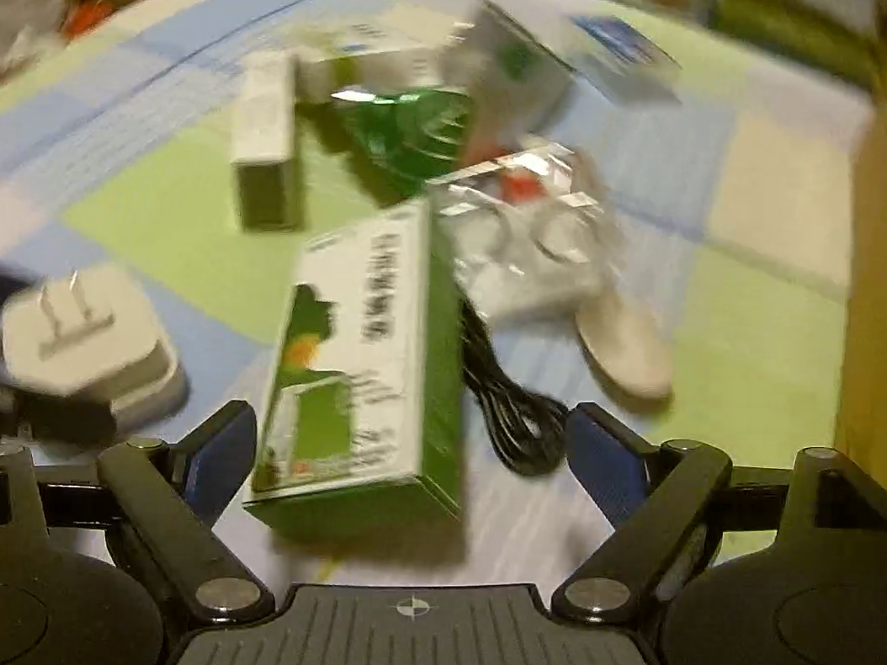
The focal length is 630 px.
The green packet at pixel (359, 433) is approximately 59 millimeters in width.
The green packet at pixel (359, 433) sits 164 millimeters from the camera.
